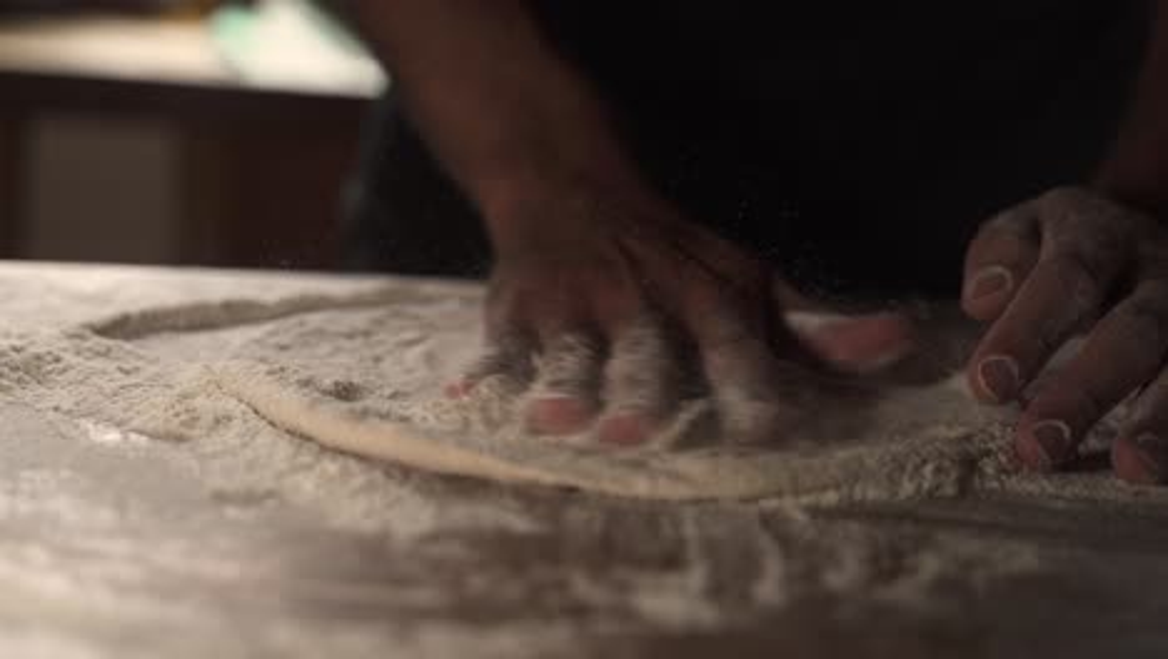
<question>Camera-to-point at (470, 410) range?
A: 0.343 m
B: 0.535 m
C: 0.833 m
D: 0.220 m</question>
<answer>C</answer>
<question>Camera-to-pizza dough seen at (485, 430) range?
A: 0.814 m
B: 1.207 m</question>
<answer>A</answer>
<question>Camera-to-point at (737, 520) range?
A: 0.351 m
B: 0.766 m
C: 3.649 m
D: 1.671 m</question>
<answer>B</answer>
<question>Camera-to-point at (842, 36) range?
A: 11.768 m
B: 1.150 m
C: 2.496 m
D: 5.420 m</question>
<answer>B</answer>
